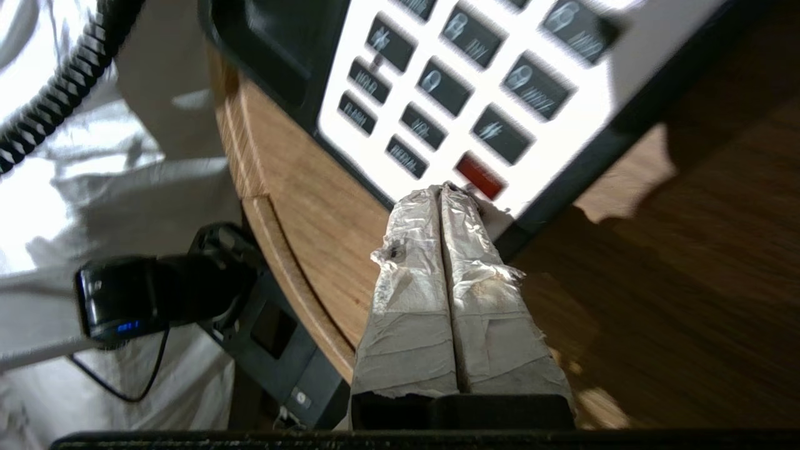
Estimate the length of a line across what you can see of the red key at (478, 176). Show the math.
Real size ≈ 1.4 cm
Opposite edges: (460, 160), (498, 193)
Size in pixels = sqrt((498 - 460)^2 + (193 - 160)^2) = 50 px
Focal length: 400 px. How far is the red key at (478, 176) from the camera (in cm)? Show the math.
Depth = focal length * real size / size in pixels = 400 * 1.4 / 50 = 11.2 cm
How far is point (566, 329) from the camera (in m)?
0.151
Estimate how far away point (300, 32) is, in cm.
14.2
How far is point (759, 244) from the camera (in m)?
0.109
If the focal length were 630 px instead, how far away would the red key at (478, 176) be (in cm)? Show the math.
Depth = focal length * real size / size in pixels = 630 * 1.4 / 50 = 17.6 cm
